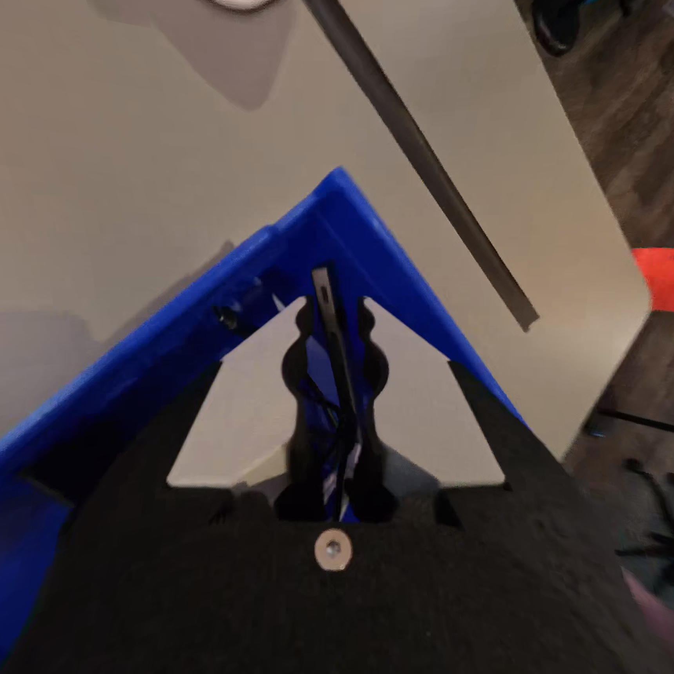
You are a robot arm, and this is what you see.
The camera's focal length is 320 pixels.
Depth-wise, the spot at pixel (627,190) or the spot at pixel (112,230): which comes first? The spot at pixel (112,230)
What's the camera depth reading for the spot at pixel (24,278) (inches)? 6.3 in
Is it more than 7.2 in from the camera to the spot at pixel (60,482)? Nope
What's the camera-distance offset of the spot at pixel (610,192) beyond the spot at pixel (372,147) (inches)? 45.6 in
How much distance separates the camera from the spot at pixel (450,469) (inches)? 2.6 in
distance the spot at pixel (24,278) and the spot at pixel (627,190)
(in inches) 81.1 in
